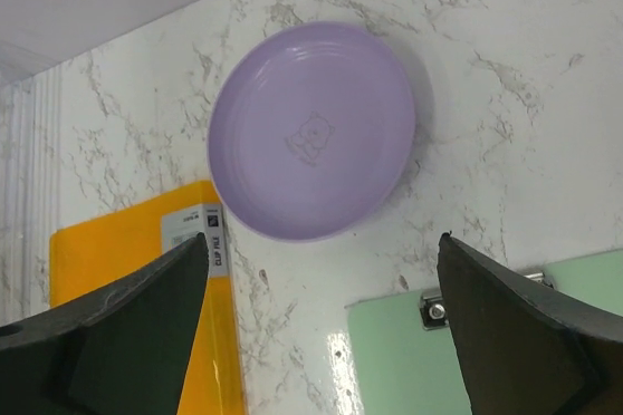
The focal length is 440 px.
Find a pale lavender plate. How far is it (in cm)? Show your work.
Pixel: (310, 133)
Opposite edges: (210, 165), (412, 97)
Size in the image = √((412 − 210)² + (165 − 97)²) = 213 px
True size ≈ 19.5 cm
Distance = focal length × true size ÷ size in the image = 440 × 19.5 ÷ 213 = 40.3 cm
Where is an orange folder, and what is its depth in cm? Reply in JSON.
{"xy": [95, 252], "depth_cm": 47.8}
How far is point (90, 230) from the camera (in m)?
0.49
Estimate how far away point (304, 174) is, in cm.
40.1
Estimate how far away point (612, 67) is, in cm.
32.2
